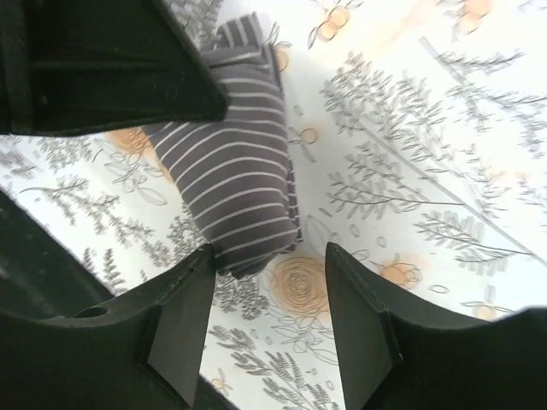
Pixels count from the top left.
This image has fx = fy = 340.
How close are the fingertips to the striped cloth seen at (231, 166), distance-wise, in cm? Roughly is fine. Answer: 4
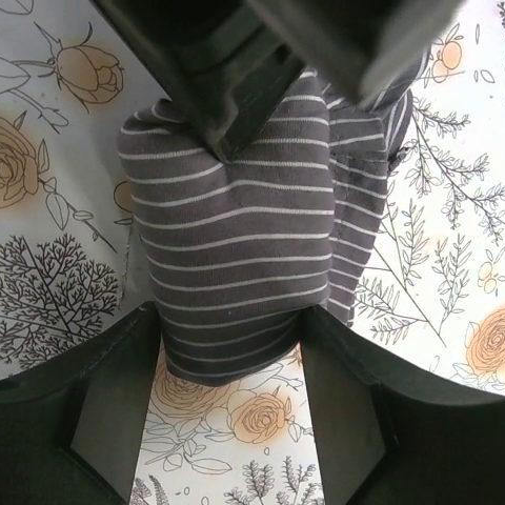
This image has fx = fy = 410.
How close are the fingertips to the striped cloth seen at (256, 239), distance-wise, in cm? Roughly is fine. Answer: 4
